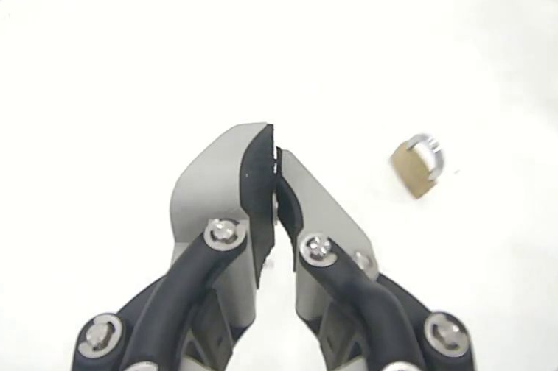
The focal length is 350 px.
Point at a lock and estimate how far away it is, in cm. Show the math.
Location: (417, 160)
Opposite edges: (406, 141), (435, 184)
Size in pixels = sqrt((435 - 406)^2 + (184 - 141)^2) = 52 px
True size: about 4.2 cm
Depth = focal length * true size / size in pixels = 350 * 4.2 / 52 = 28.3 cm
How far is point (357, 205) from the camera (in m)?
0.309
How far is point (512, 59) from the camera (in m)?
0.392
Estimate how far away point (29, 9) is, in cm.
38.0
